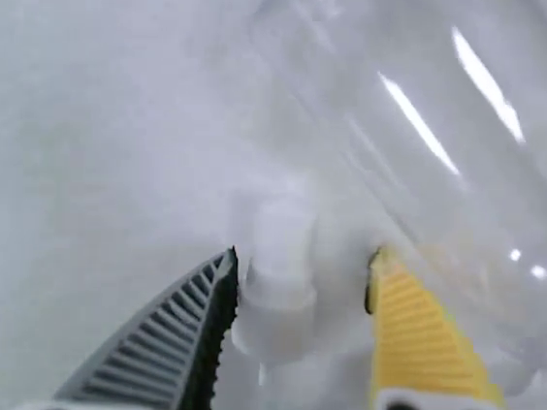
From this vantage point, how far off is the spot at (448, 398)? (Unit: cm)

7.8 cm.

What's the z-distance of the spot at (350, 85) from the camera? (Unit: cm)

11.6 cm.

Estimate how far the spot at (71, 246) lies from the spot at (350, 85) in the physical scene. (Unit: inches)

4.0 in.

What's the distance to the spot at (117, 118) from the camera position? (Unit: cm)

12.6 cm.

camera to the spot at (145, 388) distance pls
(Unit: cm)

8.2 cm.

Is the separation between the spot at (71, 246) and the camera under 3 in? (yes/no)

No.

